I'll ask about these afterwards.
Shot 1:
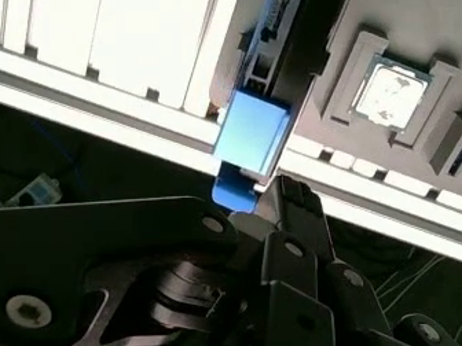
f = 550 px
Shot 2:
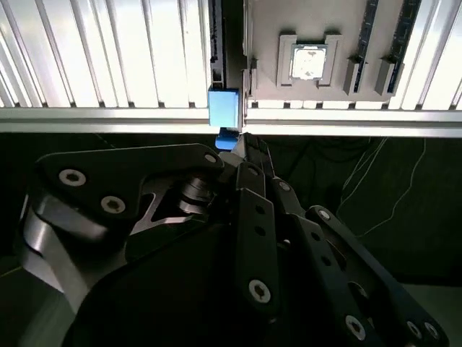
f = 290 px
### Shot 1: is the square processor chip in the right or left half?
right

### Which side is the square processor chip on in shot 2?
right

